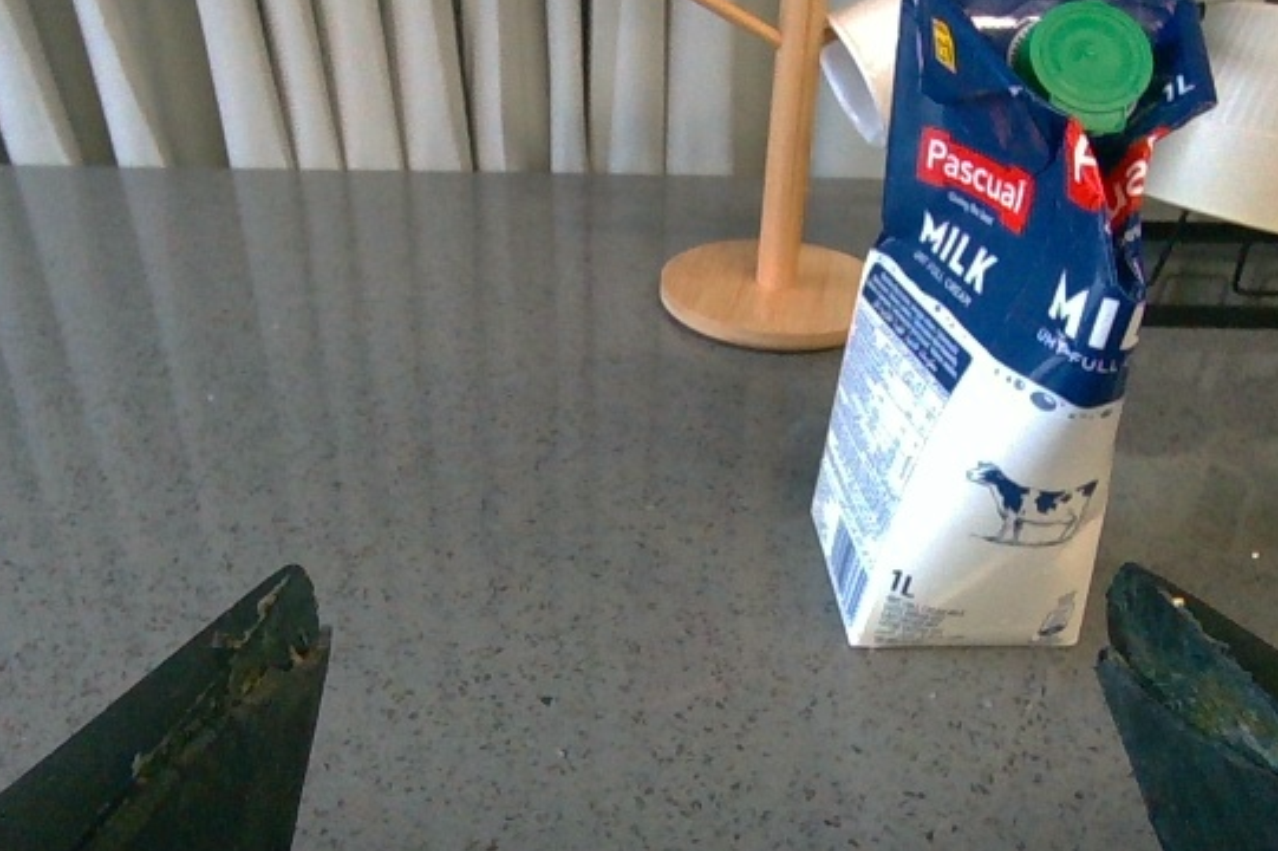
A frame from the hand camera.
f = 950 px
Judging from the image, how far is the wooden stand at <771, 294> from the green screw cap at <1087, 57>?
0.287m
Pick the farther one: the wooden stand at <771, 294> or the green screw cap at <1087, 57>.
The wooden stand
Find the depth of the carton at <960, 497>.
0.258m
I'm about to grab the green screw cap at <1087, 57>. How wide is it?
0.030m
